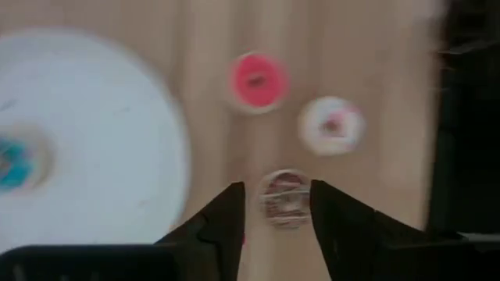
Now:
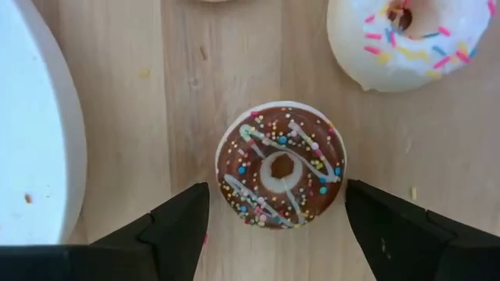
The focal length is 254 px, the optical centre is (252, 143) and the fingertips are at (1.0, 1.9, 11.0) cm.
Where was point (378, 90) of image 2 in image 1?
[322, 155]
